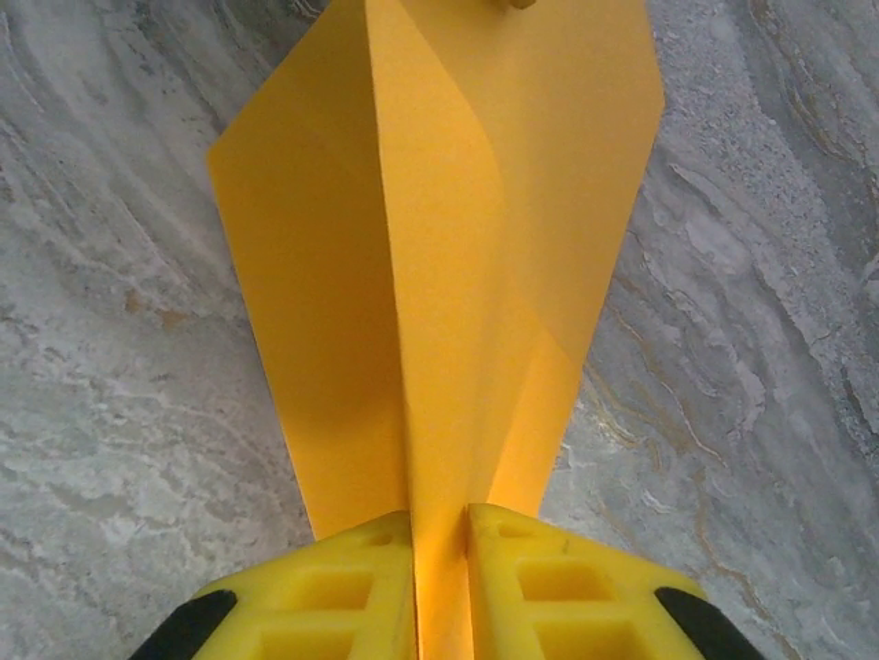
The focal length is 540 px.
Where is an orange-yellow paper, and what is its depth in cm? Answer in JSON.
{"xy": [426, 182], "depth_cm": 12.3}
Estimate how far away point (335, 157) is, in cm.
11.7
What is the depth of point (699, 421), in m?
0.14
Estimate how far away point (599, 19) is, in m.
0.16
